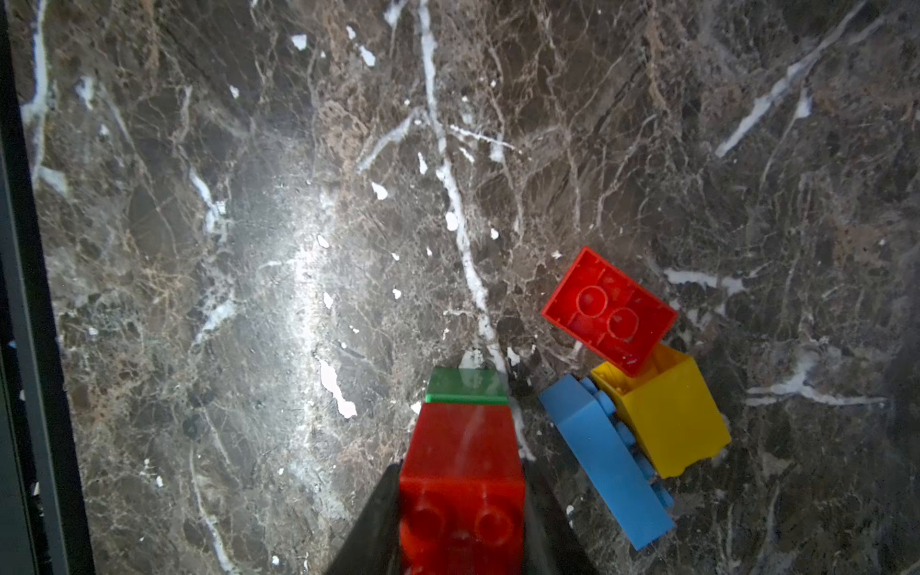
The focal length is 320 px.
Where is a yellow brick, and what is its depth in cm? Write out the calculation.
Location: (667, 423)
Edges: (630, 429), (703, 378)
Span in the image = √((703 - 630)² + (429 - 378)²) = 89 px
Physical span ≈ 3.4 cm
Depth = focal length · physical span / span in the image = 320 · 3.4 / 89 = 12.2 cm
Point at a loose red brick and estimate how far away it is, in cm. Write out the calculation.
Location: (610, 310)
Edges: (562, 279), (655, 345)
Span in the image = √((655 - 562)² + (345 - 279)²) = 114 px
Physical span ≈ 4.7 cm
Depth = focal length · physical span / span in the image = 320 · 4.7 / 114 = 13.2 cm
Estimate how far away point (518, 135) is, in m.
0.148
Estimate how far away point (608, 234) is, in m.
0.153
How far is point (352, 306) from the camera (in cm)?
15.7
